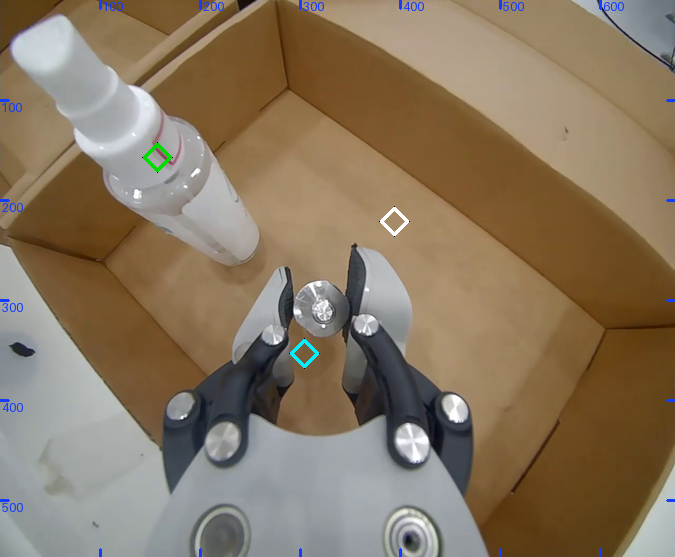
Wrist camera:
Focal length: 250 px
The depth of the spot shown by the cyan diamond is 0.161m.
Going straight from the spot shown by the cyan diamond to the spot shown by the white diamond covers 0.109m.
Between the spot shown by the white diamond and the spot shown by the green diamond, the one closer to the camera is the spot shown by the green diamond.
